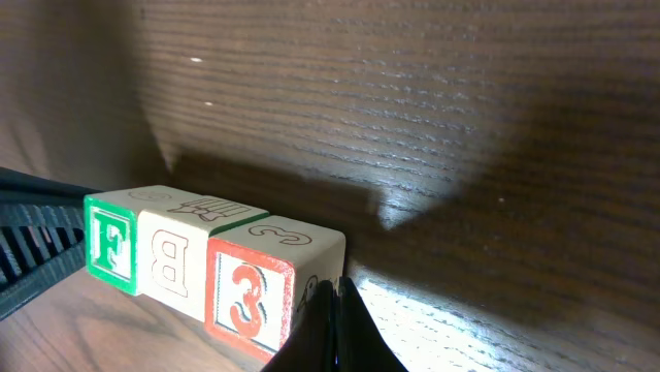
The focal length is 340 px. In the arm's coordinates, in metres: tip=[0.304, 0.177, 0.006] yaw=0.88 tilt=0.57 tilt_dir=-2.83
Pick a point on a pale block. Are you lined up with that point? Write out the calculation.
Pale block: at (271, 257)
Where the gripper would land: (352, 283)
Gap right in the picture ≈ -0.008 m
Gap up in the picture ≈ 0.018 m
Picture right, in the arm's axes = (cos(yaw), sin(yaw)) = (cos(0.88), sin(0.88)) = (0.637, 0.771)
Picture up, in the arm's axes = (-sin(yaw), cos(yaw)) = (-0.771, 0.637)
Move = gap right × picture right + gap up × picture up = -0.008 × (0.637, 0.771) + 0.018 × (-0.771, 0.637) = (-0.019, 0.005) m
Target = tip + move = (0.304, 0.177) + (-0.019, 0.005) = (0.285, 0.182) m
Distance to move = √((-0.019)² + 0.005²) = 0.01965 m
Lined up (within 0.02 m)? 0.01965 < 0.02, so yes
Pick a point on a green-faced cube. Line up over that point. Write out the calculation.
Green-faced cube: at (113, 208)
Where the gripper would land: (352, 283)
Gap right in the picture ≈ -0.073 m
Gap up in the picture ≈ 0.024 m
Picture right, in the arm's axes = (cos(yaw), sin(yaw)) = (cos(0.88), sin(0.88)) = (0.637, 0.771)
Picture up, in the arm's axes = (-sin(yaw), cos(yaw)) = (-0.771, 0.637)
Move = gap right × picture right + gap up × picture up = -0.073 × (0.637, 0.771) + 0.024 × (-0.771, 0.637) = (-0.065, -0.041) m
Target = tip + move = (0.304, 0.177) + (-0.065, -0.041) = (0.239, 0.136) m
Distance to move = √((-0.065)² + (-0.041)²) = 0.077 m
Already lined up (within 0.02 m)? 0.077 ≥ 0.02, so no
